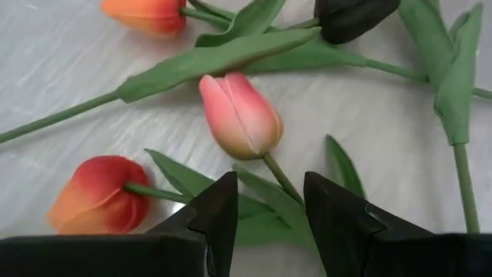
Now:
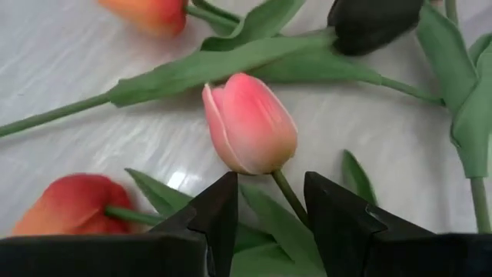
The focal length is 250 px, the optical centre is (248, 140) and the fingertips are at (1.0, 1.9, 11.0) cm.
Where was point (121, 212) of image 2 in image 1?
[140, 189]
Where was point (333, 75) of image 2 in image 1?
[319, 62]
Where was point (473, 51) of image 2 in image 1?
[454, 28]
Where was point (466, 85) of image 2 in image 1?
[446, 60]
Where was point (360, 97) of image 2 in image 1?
[345, 79]
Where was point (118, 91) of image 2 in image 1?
[126, 87]
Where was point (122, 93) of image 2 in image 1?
[130, 89]
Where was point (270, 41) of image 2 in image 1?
[260, 36]
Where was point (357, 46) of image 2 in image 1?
[340, 34]
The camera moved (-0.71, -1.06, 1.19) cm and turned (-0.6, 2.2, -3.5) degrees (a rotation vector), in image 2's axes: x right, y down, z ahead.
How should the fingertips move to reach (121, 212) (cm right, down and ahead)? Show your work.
In image 1: (140, 189)
Lens distortion: small
Corrected for the turn = (140, 189) rotated by (0.6, -2.2, 3.5) degrees = (126, 180)
Shift in y = 180 - 212 = -32 px
Pixels from centre = 180 - 140 = 40 px
Depth = (focal length * move down - pixels from centre * move ahead) / shift = (250 * (-1.06) - 40 * 1.19) / (-32) = (-265 - 47.6) / (-32) = -312.6 / (-32) = 9.8 cm
Right of the camera = (x - centre x) * depth / focal length = (121 - 248) * 9.8 / 250 = -5.0 cm
Down from the camera = (y - centre y) * depth / focal length = (212 - 140) * 9.8 / 250 = 2.8 cm
Offset = (right, down, depth) - fingertips = (-5.0, 2.8, 9.8) - (1.0, 1.9, 11.0) = (-6.0, 0.9, -1.2) cm
Between the fingers? no
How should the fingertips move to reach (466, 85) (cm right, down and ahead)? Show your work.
In image 1: (446, 60)
Lens distortion: small
Corrected for the turn = (446, 60) rotated by (0.6, -2.2, 3.5) degrees = (436, 71)
Shift in x = 436 - 466 = -30 px
Pixels from centre = 436 - 248 = 188 px
Depth = (focal length * move right - pixels from centre * move ahead) / shift = (250 * (-0.71) - 188 * 1.19) / (-30) = (-177.5 - 223.72) / (-30) = -401.22 / (-30) = 13.4 cm
Right of the camera = (x - centre x) * depth / focal length = (466 - 248) * 13.4 / 250 = 11.7 cm
Down from the camera = (y - centre y) * depth / focal length = (85 - 140) * 13.4 / 250 = -2.9 cm
Offset = (right, down, depth) - fingertips = (11.7, -2.9, 13.4) - (1.0, 1.9, 11.0) = (10.7, -4.8, 2.4) cm
Between the fingers? no
